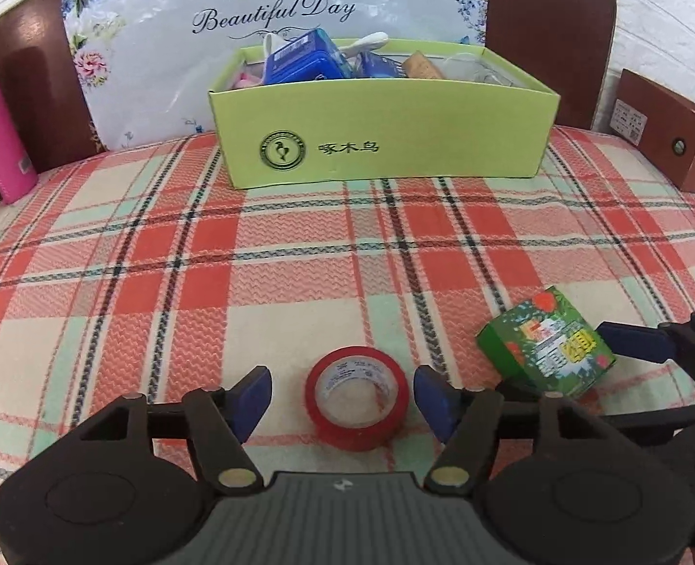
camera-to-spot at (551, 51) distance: 337 millimetres
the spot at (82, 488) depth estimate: 45 millimetres
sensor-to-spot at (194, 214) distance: 258 millimetres
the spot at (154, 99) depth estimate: 339 millimetres
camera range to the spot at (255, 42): 316 millimetres
